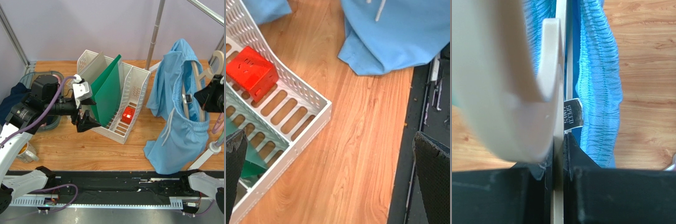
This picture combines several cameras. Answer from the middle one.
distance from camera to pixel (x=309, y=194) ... 45.5 cm
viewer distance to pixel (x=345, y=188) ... 46.2 cm
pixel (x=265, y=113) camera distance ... 48.9 cm
